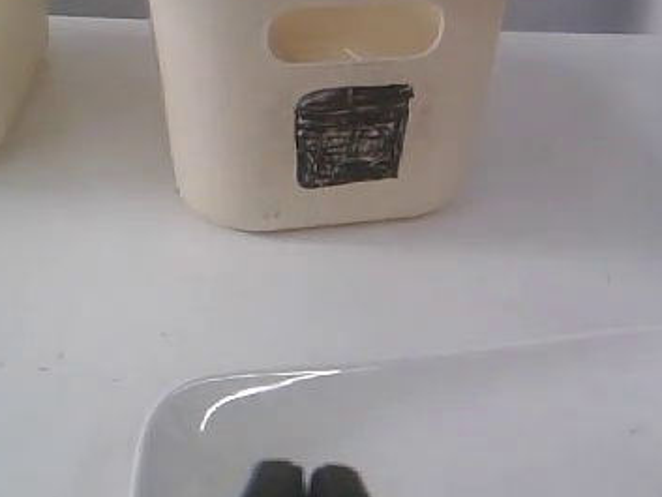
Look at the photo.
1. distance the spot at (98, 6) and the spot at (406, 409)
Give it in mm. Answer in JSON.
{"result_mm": 549}
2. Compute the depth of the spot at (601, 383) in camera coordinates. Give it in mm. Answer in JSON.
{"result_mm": 385}
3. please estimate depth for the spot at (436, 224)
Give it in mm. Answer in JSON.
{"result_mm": 493}
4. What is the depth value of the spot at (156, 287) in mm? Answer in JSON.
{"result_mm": 442}
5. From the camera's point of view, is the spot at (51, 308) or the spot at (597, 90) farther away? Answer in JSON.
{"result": "spot at (597, 90)"}
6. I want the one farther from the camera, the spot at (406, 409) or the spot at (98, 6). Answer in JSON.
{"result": "spot at (98, 6)"}
